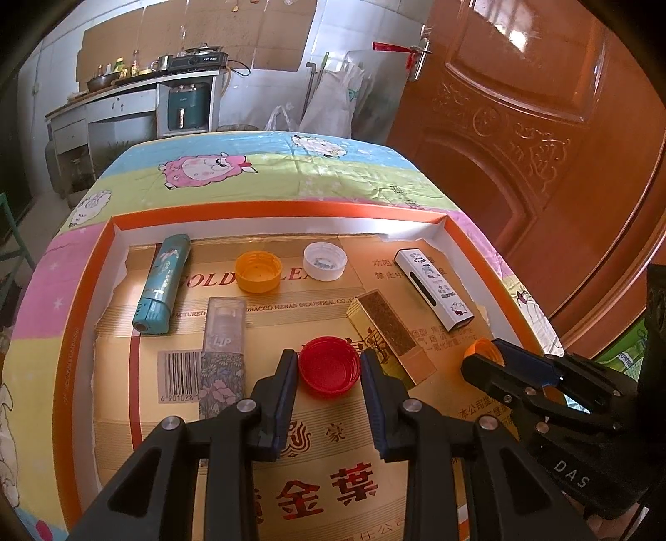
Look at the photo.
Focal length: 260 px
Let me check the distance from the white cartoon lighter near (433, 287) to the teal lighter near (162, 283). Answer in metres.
0.182 metres

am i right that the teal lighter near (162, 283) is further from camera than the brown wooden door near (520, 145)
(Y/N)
N

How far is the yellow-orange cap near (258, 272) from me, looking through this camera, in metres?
Close to 0.157 metres.

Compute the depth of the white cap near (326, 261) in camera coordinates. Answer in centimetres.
Roughly 17.4 centimetres from the viewpoint.

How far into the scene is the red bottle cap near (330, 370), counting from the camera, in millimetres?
Estimated at 125 millimetres.

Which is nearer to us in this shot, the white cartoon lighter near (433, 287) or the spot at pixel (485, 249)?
Going with the white cartoon lighter near (433, 287).

